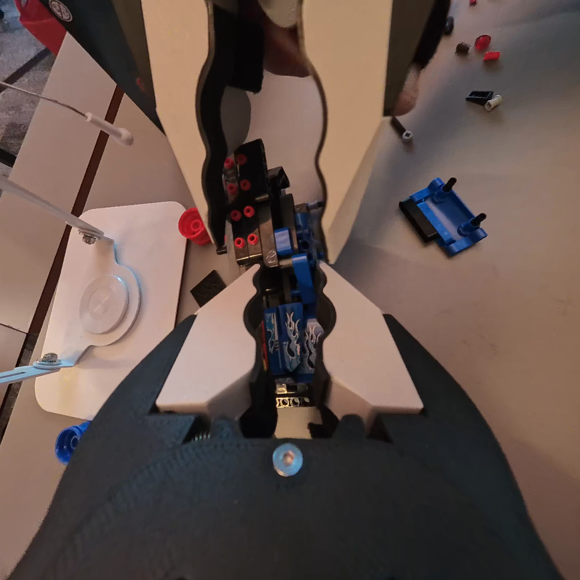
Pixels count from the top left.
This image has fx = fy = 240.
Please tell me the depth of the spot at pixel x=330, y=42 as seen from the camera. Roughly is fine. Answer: approximately 7 centimetres
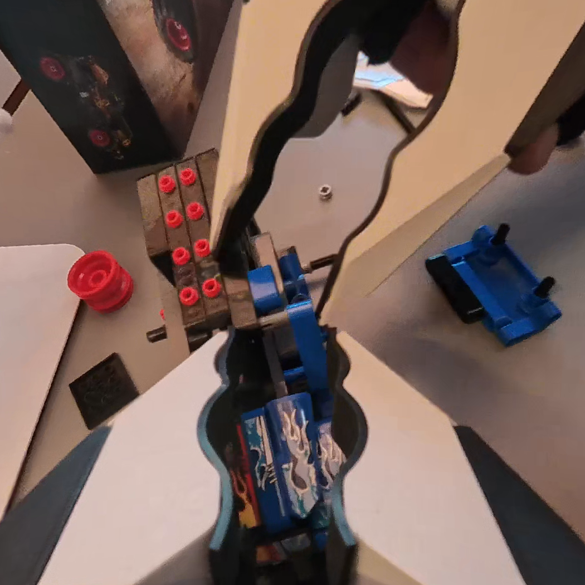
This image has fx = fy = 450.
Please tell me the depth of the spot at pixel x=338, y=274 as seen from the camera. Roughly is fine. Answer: approximately 13 centimetres
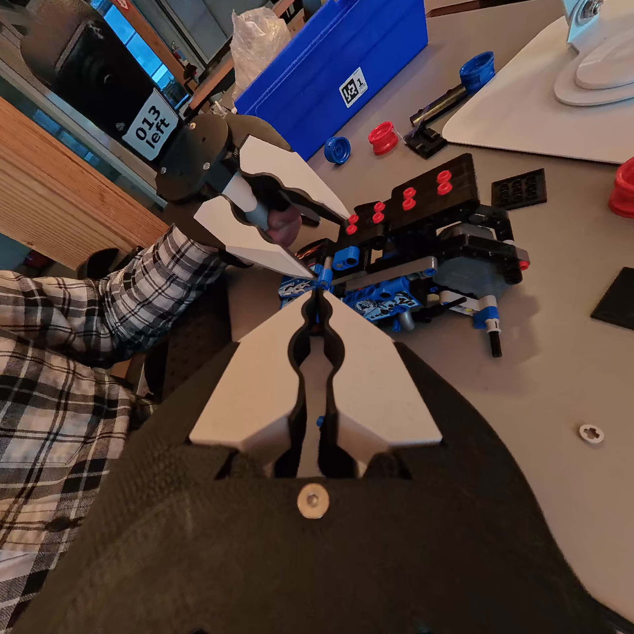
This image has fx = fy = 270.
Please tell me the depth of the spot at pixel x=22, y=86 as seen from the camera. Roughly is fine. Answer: approximately 291 centimetres
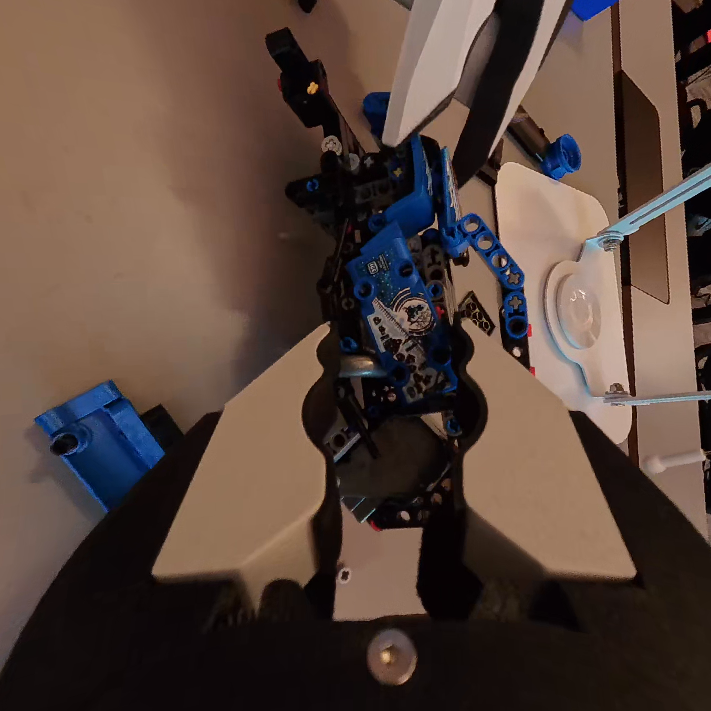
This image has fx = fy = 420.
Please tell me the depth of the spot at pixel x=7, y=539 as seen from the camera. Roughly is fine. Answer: approximately 15 centimetres
